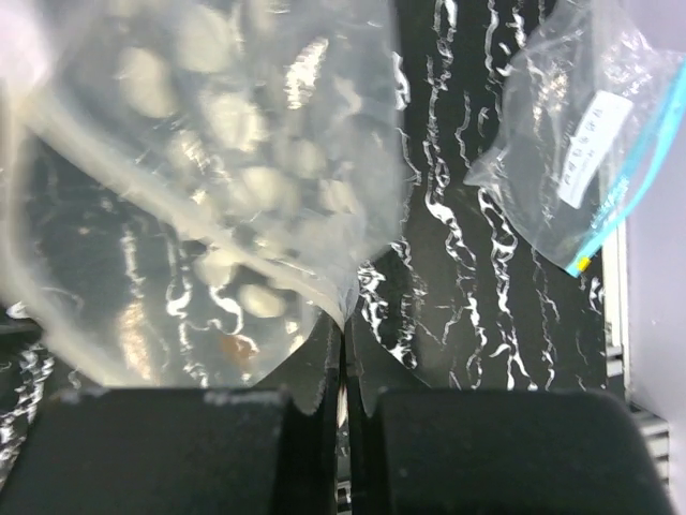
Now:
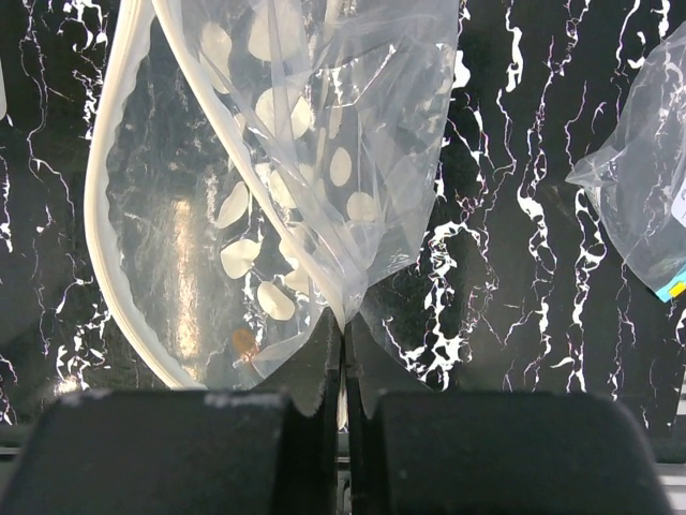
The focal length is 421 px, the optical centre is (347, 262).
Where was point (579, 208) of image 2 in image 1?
[484, 206]
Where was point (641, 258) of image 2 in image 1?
[546, 241]
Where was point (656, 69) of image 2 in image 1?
[522, 73]
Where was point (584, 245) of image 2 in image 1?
[496, 238]
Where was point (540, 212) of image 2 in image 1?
[451, 215]
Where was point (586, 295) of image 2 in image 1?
[508, 284]
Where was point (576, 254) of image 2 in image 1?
[490, 248]
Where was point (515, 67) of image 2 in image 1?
[400, 87]
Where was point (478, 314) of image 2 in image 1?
[413, 321]
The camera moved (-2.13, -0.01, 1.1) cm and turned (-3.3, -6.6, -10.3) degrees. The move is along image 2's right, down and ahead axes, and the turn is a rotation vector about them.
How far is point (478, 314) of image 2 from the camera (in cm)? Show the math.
Same point in image 1: (413, 321)
Lens distortion: small
Without the rotation = (413, 321) rotated by (3.3, 6.6, 10.3) degrees = (453, 313)
Disparity in x = 453 - 478 = -25 px
Pixels from centre = 453 - 347 = 106 px
Depth = (focal length * move right - pixels from centre * move ahead) / disparity = (421 * (-2.13) - 106 * 1.1) / (-25) = (-896.73 - 116.6) / (-25) = -1013.33 / (-25) = 40.5 cm
